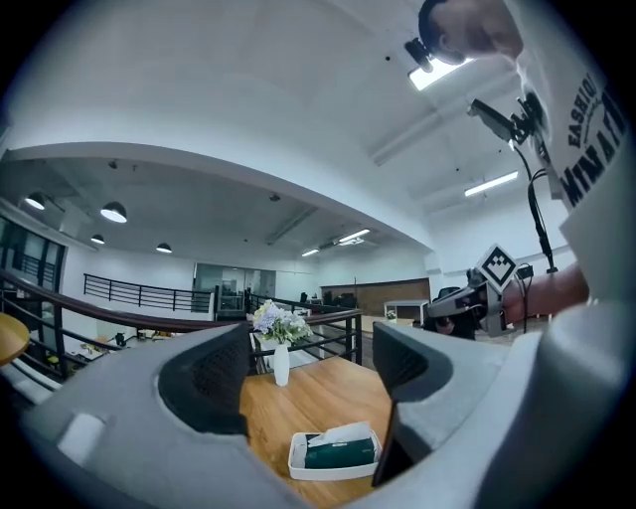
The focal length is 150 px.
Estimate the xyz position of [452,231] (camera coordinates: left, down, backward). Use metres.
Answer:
(-3.869, -0.600, -3.348)

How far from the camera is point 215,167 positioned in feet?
3.251

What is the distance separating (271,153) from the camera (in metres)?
1.230

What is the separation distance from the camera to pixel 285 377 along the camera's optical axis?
0.597m

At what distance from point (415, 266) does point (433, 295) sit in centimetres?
102.9

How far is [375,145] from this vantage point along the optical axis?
226.6 cm

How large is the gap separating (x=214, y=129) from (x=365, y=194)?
1.893m

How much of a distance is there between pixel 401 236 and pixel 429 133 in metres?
1.831

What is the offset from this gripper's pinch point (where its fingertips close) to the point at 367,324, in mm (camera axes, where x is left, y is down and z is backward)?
(-679, 897, -1702)

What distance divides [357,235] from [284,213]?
2.351 metres

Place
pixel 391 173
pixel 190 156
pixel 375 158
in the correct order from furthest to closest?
pixel 391 173
pixel 375 158
pixel 190 156

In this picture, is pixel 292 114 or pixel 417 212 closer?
pixel 292 114

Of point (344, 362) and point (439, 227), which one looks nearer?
point (344, 362)

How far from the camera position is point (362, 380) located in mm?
609

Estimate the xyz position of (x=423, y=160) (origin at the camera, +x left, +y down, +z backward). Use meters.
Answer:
(-2.157, -1.824, -2.328)

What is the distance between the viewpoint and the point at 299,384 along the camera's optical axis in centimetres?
59.4

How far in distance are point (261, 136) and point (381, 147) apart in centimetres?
216.8

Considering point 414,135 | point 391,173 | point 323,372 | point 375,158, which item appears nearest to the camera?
point 323,372

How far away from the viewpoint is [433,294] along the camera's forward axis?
3587 mm

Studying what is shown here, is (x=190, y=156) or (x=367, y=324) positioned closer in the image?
(x=190, y=156)

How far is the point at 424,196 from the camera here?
10.102ft

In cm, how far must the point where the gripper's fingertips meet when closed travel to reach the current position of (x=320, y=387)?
74.4

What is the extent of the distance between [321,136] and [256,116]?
89.9 cm

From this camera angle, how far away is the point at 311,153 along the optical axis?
155.2 centimetres

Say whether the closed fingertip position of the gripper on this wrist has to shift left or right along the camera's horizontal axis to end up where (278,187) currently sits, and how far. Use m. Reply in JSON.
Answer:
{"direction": "left", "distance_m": 0.343}

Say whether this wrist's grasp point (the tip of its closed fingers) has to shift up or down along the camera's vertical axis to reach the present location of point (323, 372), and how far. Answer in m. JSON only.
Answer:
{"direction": "down", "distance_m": 0.620}

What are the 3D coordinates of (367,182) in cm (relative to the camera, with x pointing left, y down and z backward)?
(-79.7, -106.9, -210.8)
